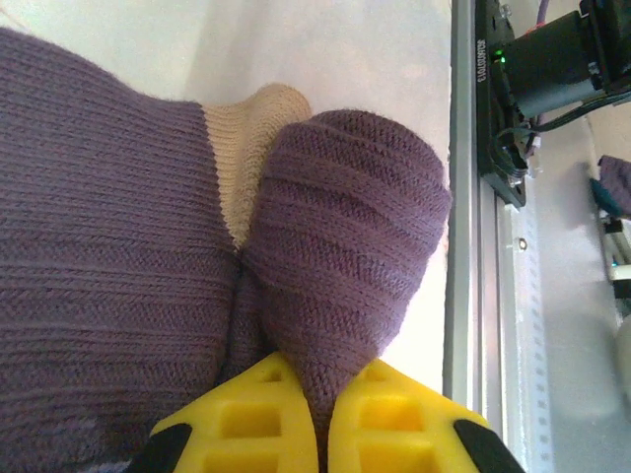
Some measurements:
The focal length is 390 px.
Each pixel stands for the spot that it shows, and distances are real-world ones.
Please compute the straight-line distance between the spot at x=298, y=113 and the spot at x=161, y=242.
5.5 cm
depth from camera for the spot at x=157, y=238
8.9 cm
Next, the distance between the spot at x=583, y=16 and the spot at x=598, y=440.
38.9 cm
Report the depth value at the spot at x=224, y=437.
6.2 cm
